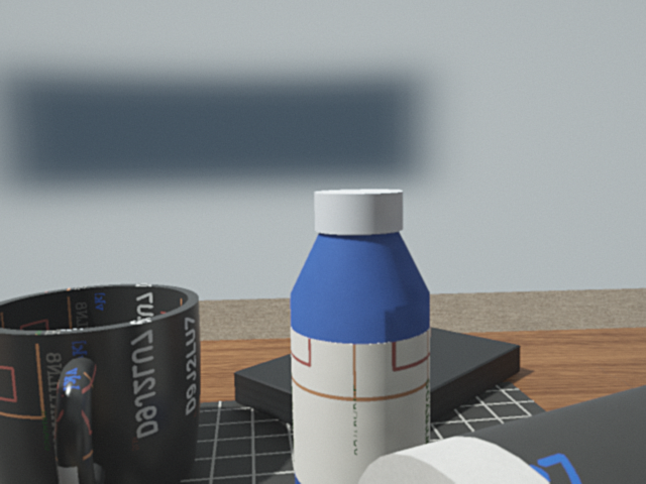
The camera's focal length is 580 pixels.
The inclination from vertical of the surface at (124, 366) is 1°.
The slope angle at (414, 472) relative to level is 90°.
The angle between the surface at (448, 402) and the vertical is 0°.
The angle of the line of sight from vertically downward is 83°.
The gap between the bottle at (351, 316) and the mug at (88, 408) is 4.4 centimeters.
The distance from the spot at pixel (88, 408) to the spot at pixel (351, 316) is 8.3 centimeters.
